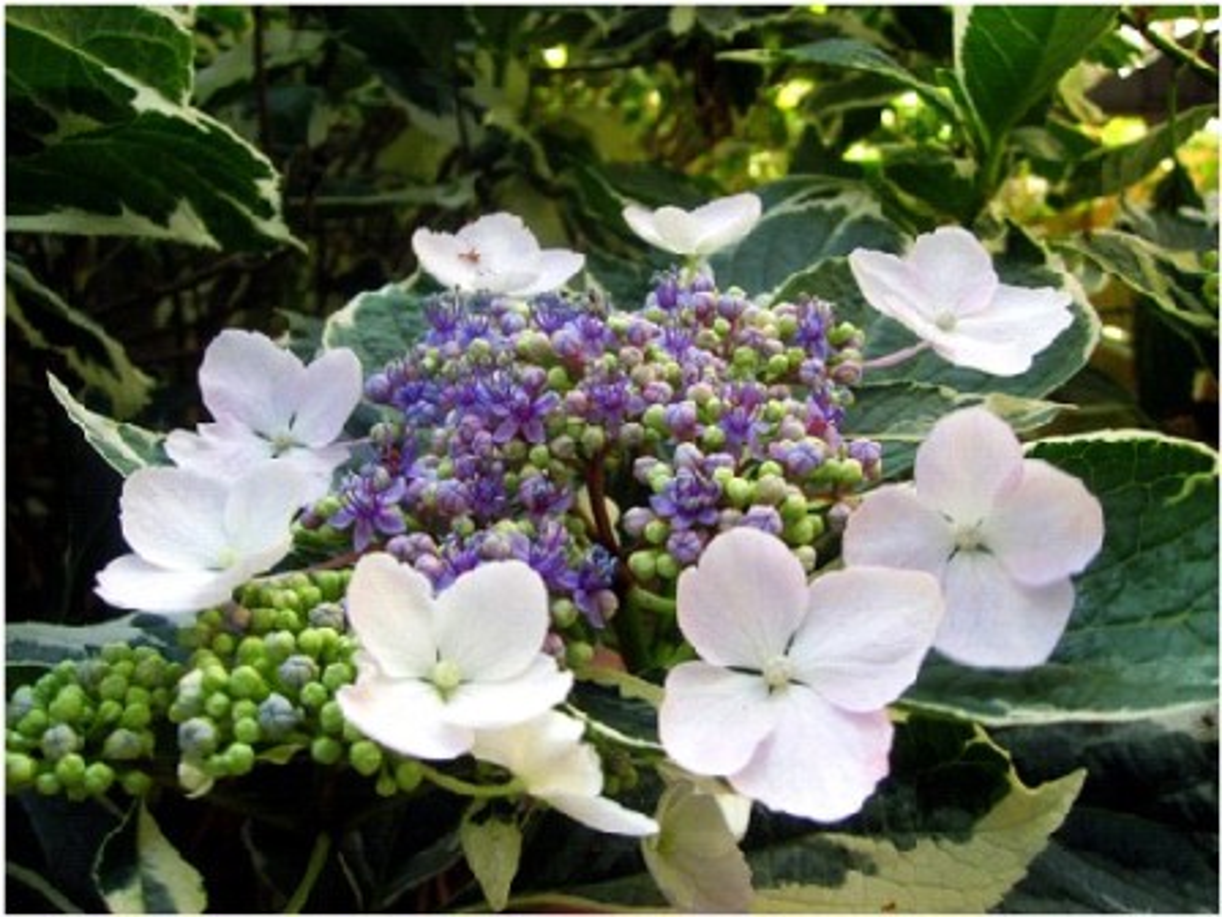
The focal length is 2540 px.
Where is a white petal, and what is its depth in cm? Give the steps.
Pixel: (816, 760)
Endpoints: (735, 787), (890, 732)
Size in pixels = √((890 - 735)² + (787 - 732)²) = 164 px
Physical size ≈ 2.2 cm
Distance from the camera = focal length · physical size / size in pixels = 2540 · 2.2 / 164 = 34.1 cm
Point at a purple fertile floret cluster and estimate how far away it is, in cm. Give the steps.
Pixel: (609, 438)
Endpoints: (342, 487), (849, 399)
Size in pixels = √((849 - 342)² + (487 - 399)²) = 515 px
Physical size ≈ 7.9 cm
Distance from the camera = focal length · physical size / size in pixels = 2540 · 7.9 / 515 = 39.0 cm
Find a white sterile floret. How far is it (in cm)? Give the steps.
Pixel: (792, 672)
Endpoints: (754, 798), (825, 574)
Size in pixels = √((825 - 754)² + (798 - 574)²) = 235 px
Physical size ≈ 3.2 cm
Distance from the camera = focal length · physical size / size in pixels = 2540 · 3.2 / 235 = 34.6 cm
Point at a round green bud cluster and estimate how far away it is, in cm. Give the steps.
Pixel: (276, 686)
Endpoints: (230, 607), (388, 795)
Size in pixels = √((388 - 230)² + (795 - 607)²) = 246 px
Physical size ≈ 3.5 cm
Distance from the camera = focal length · physical size / size in pixels = 2540 · 3.5 / 246 = 36.1 cm
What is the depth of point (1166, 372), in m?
0.634
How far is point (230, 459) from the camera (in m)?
0.411
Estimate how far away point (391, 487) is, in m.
0.387
